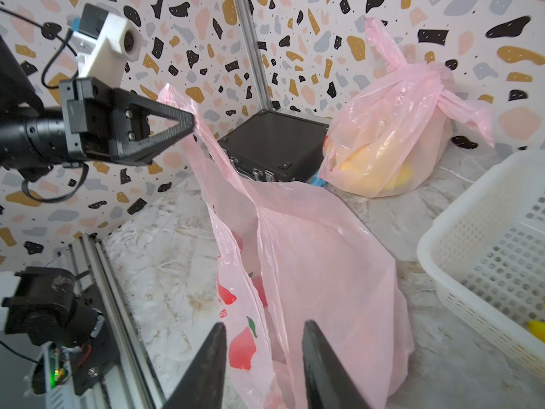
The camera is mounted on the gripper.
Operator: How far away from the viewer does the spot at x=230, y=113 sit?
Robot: It's roughly 81.9 centimetres from the lens.
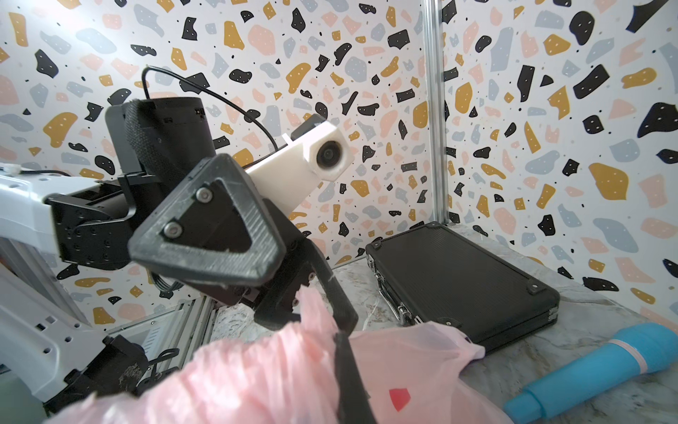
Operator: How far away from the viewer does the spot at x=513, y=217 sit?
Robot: It's roughly 54.3 centimetres from the lens.
